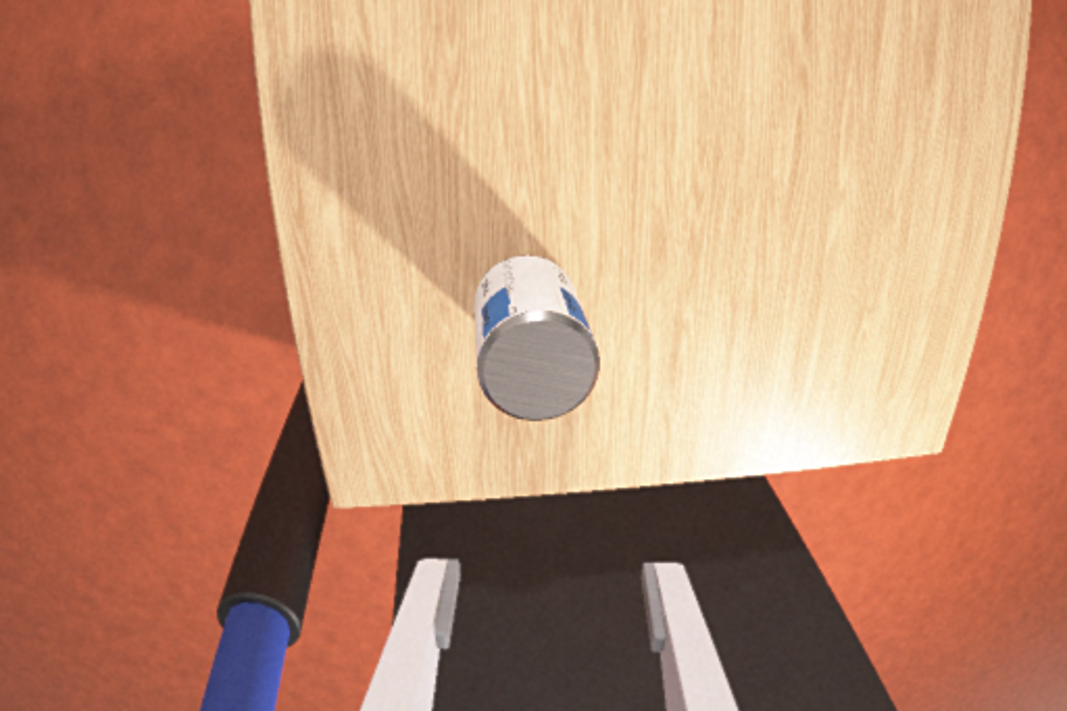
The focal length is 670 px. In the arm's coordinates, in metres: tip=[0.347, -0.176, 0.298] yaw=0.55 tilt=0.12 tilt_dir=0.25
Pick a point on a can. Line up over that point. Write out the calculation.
Can: pixel (532, 340)
Going straight down, the gripper lands at: (488, 171)
Gap right in the picture ≈ 0.021 m
Gap up in the picture ≈ -0.077 m
Picture right, in the arm's axes = (cos(yaw), sin(yaw)) = (cos(0.55), sin(0.55)) = (0.853, 0.523)
Picture up, in the arm's axes = (-sin(yaw), cos(yaw)) = (-0.523, 0.853)
Move = gap right · picture right + gap up · picture up = 0.021 · (0.853, 0.523) + (-0.077) · (-0.523, 0.853) = (0.058, -0.055) m
Goal = tip + move = (0.347, -0.176) + (0.058, -0.055) = (0.405, -0.231) m
Length of the move = √(0.058² + (-0.055)²) = 0.080 m
Lined up before the move (within 0.02 m)? 0.080 ≥ 0.02, so no
